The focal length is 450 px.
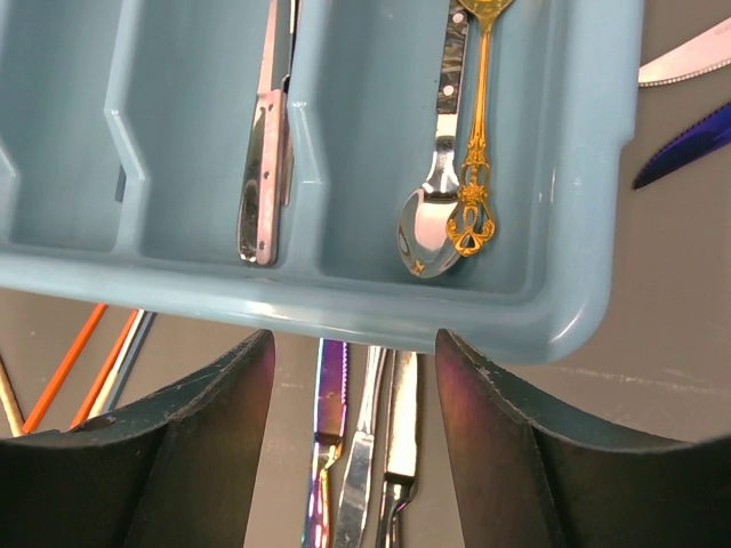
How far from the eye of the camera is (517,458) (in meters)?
0.072

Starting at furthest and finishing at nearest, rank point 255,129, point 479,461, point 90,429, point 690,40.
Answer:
point 255,129
point 690,40
point 479,461
point 90,429

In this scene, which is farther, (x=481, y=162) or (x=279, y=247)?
(x=279, y=247)

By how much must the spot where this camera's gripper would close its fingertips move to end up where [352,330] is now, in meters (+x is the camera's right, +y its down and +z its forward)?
(-0.001, 0.001, 0.030)

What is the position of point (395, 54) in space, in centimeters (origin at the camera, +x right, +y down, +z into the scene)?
(1.8, -13.6, 27.1)

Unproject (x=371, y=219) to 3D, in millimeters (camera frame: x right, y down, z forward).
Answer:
(4, -33, 255)

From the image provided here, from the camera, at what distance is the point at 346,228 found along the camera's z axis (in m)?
0.244

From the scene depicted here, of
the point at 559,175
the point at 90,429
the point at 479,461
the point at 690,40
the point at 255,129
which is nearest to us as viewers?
the point at 90,429

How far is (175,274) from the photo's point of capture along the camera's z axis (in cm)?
21.3

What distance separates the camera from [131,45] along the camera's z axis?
257 millimetres

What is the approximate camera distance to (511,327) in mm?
159

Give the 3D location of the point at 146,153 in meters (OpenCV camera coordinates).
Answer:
(-0.133, -0.076, 0.270)

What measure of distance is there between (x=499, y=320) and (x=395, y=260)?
0.329 ft

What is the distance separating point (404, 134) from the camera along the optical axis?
10.52 inches

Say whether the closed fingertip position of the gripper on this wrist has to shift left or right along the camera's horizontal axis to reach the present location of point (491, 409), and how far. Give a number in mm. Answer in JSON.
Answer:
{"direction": "right", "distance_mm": 28}

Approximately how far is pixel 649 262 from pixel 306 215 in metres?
0.179

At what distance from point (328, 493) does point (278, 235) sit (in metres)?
0.161

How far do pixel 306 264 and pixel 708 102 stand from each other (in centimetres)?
22.3

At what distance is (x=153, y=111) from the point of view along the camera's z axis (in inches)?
10.68

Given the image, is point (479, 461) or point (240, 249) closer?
point (479, 461)

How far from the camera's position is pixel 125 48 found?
0.841 feet

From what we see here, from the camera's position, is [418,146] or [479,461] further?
[418,146]

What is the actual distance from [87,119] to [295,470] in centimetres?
30.4

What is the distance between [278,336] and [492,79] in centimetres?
20.2

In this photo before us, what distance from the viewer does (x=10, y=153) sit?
30.9 cm

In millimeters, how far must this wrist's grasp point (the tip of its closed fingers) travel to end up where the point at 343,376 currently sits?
130

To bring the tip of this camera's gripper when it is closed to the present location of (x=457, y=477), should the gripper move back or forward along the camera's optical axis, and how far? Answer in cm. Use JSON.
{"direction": "back", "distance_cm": 3.4}
